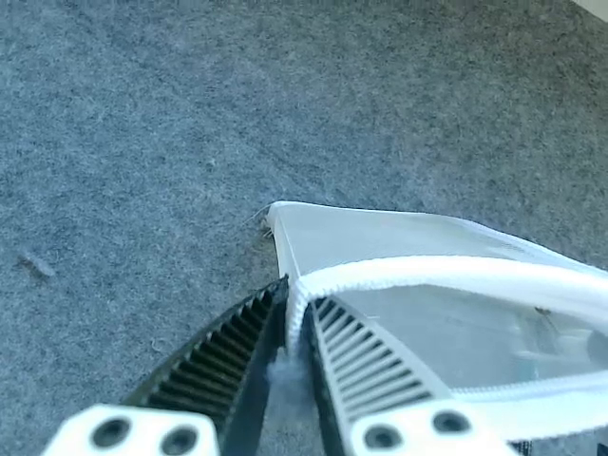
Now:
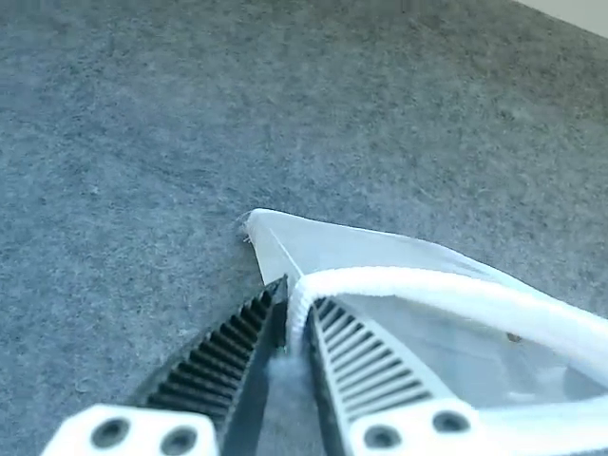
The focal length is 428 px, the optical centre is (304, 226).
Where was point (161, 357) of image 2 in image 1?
hidden
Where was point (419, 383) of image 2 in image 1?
on the gripper
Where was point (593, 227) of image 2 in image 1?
out of view
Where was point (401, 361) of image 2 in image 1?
on the gripper
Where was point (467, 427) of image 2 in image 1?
on the gripper
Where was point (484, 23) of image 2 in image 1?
out of view
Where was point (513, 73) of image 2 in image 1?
out of view
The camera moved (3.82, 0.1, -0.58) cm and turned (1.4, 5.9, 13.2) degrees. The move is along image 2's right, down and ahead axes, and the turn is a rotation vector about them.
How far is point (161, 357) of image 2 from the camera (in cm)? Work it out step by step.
Same point in image 1: hidden, so can't triangulate
Depth: about 27.7 cm
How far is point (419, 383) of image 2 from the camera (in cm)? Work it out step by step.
Same point in image 1: it moves with the camera, so can't triangulate
Depth: about 8.8 cm
